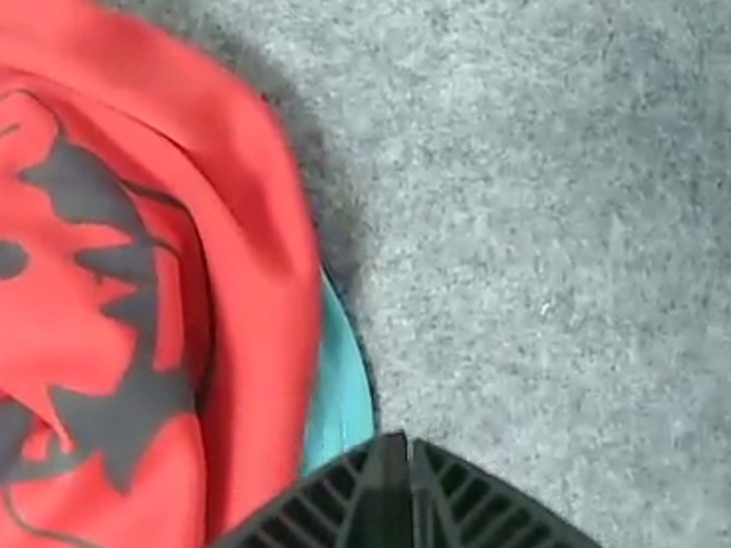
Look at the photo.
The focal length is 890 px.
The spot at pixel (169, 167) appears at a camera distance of 8.8 inches.
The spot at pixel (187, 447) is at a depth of 8.1 inches.
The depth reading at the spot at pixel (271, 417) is 8.7 inches.
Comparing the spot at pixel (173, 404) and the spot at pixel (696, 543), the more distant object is the spot at pixel (696, 543).
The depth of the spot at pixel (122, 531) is 8.0 inches.
